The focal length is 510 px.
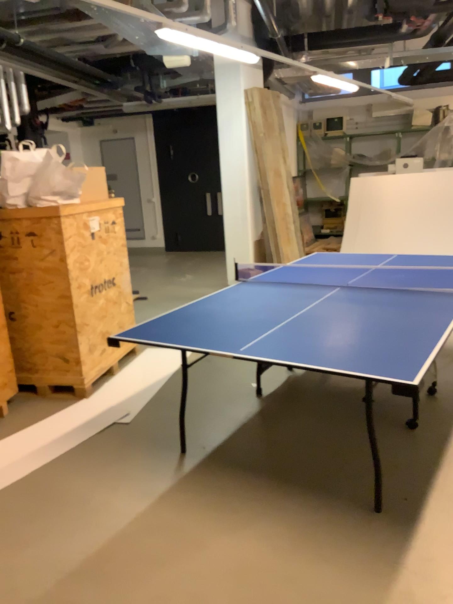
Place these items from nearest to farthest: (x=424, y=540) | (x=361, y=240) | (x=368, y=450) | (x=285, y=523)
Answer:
1. (x=424, y=540)
2. (x=285, y=523)
3. (x=368, y=450)
4. (x=361, y=240)

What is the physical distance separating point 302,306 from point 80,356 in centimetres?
174

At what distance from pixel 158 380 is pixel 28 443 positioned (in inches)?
43.1

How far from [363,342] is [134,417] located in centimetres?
173

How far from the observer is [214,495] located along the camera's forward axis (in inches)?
96.1

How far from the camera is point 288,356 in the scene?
6.91 feet

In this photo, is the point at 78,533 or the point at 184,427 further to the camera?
the point at 184,427

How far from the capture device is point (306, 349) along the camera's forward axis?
2.19 m

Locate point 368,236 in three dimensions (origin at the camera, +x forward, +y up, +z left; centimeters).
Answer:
(498, 58, -140)

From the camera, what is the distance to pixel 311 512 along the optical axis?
2.28 m

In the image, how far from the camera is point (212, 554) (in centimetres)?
207

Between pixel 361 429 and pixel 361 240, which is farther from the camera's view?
pixel 361 240

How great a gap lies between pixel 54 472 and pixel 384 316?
194cm

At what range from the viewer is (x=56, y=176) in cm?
339

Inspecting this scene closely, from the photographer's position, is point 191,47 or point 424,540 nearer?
point 424,540

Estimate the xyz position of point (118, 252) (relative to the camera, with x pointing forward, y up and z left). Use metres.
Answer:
(4.19, 0.36, 0.89)

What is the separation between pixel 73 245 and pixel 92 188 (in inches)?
24.5

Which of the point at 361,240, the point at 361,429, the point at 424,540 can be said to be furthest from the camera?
the point at 361,240

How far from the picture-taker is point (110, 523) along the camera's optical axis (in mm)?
2287

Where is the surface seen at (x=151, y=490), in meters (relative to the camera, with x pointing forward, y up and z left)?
(2.51, -0.97, 0.37)

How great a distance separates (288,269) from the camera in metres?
3.71

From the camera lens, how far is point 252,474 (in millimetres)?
2594

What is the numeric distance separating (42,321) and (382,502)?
2525 mm
